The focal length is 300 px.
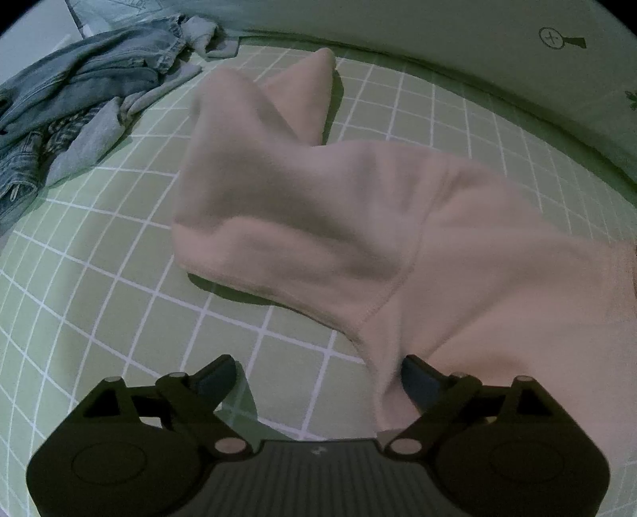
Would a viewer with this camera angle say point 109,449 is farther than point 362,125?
No

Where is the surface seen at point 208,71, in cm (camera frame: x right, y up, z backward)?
(-13.7, 27.6, -27.7)

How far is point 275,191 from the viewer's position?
5.83 inches

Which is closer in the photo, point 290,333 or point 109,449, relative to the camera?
point 109,449

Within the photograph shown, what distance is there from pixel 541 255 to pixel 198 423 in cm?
20.8

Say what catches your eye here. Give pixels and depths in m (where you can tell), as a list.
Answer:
- pink garment [319,207]
- green counter [98,254]: 0.181 m

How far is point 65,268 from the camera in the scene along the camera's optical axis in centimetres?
17.8

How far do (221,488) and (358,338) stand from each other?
0.388 ft

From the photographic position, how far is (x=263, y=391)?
15.0 centimetres

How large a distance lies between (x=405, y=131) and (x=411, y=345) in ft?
0.62

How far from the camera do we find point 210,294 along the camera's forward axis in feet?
0.56

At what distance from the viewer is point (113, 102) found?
0.710ft

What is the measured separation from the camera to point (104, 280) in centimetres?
17.3

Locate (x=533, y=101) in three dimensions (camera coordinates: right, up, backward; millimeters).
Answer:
(265, 233, -234)

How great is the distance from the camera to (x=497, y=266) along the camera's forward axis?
0.507ft

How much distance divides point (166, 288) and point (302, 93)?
0.613 feet

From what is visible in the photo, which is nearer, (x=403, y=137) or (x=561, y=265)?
(x=561, y=265)

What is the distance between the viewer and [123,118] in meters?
0.22
